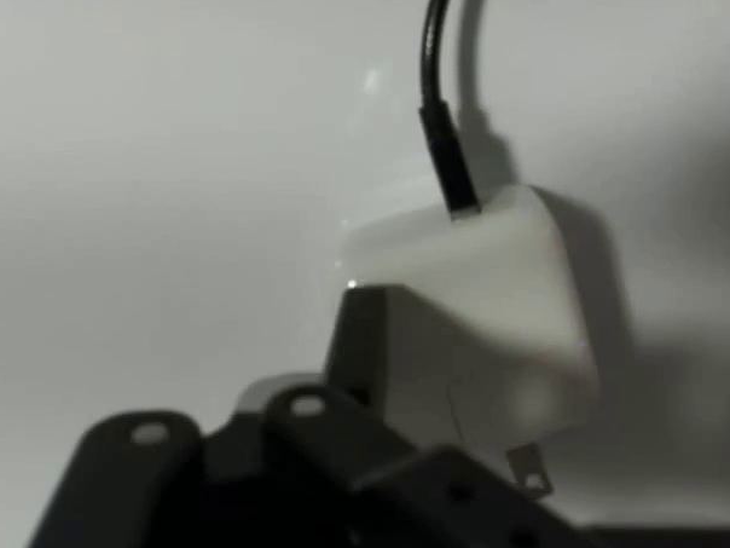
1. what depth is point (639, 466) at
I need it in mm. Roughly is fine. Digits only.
202
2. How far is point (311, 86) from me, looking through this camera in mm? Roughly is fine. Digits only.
178
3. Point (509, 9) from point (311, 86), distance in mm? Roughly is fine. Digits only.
42
